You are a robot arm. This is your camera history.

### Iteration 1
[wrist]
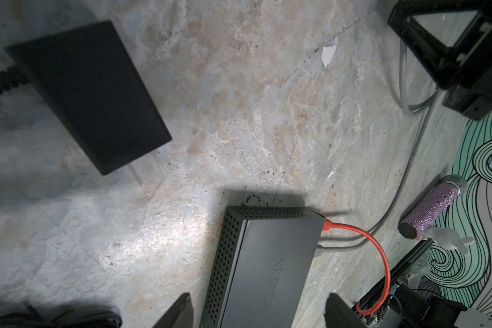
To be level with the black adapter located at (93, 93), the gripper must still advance 2.8 centimeters.

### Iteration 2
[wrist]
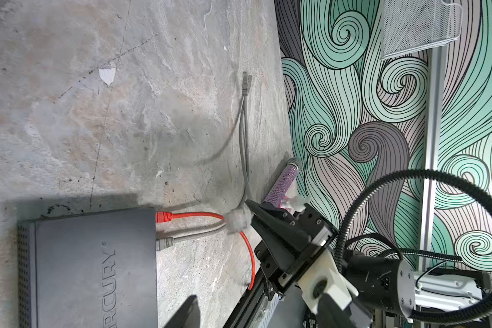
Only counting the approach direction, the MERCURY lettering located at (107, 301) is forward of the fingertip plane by 7.0 centimeters.
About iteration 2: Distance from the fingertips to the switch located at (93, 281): 17.5 centimeters.
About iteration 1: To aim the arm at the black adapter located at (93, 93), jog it 6.4 centimeters to the left and 8.0 centimeters up.
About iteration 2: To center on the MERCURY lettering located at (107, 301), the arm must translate left.
